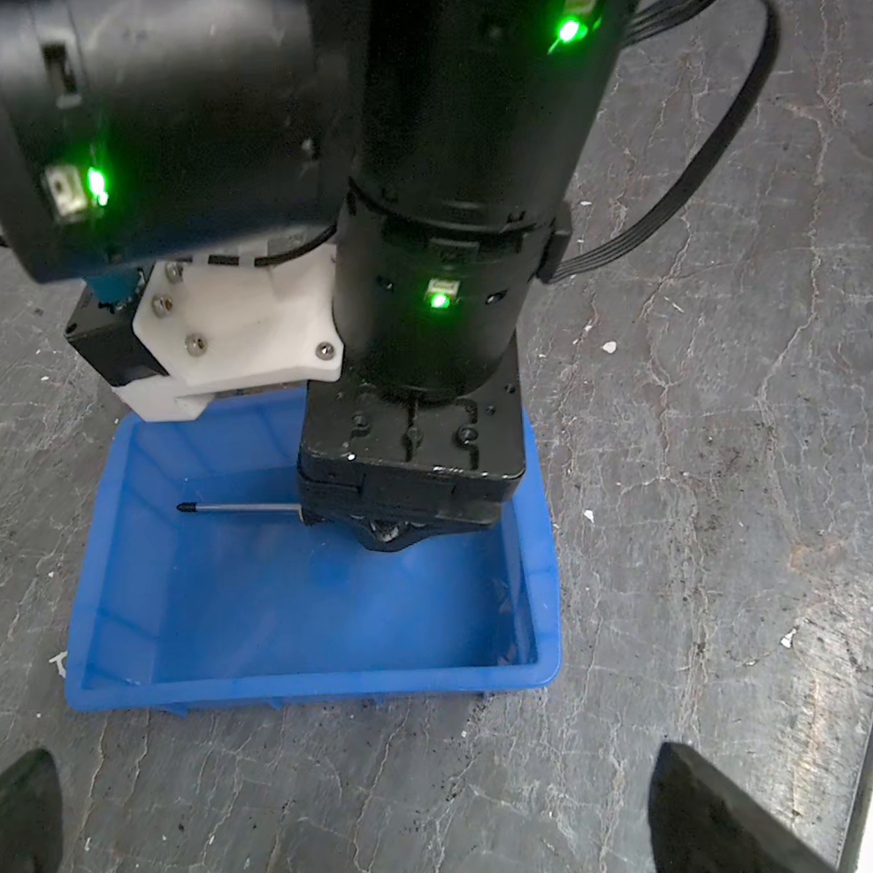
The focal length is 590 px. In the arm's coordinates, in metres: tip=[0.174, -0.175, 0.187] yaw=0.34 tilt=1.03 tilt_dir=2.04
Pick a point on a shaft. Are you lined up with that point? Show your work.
Shaft: at (241, 508)
Going straight down, the gripper lands at: (443, 825)
Gap right in the image: about -0.099 m
Gap up in the image: about 0.144 m
Image right, in the arm's axes = (cos(yaw), sin(yaw)) = (cos(0.34), sin(0.34)) = (0.943, 0.333)
Image up, in the arm's axes = (-sin(yaw), cos(yaw)) = (-0.333, 0.943)
Move = gap right * image right + gap up * image up = -0.099 * (0.943, 0.333) + 0.144 * (-0.333, 0.943) = (-0.141, 0.103) m
Target = tip + move = (0.174, -0.175) + (-0.141, 0.103) = (0.033, -0.072) m
Distance to move = sqrt((-0.141)^2 + 0.103^2) = 0.175 m
Lined up (within 0.02 m)? 0.175 >= 0.02, so no
